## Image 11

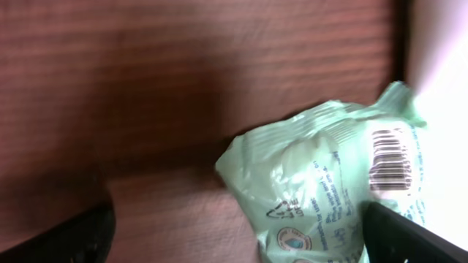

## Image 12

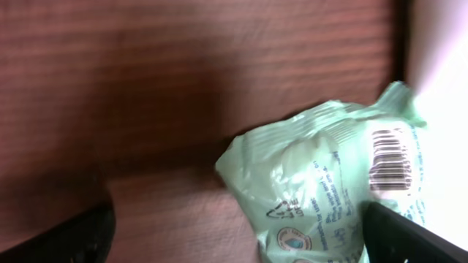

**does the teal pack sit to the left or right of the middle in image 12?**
Right.

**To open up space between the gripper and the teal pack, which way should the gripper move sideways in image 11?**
Left.

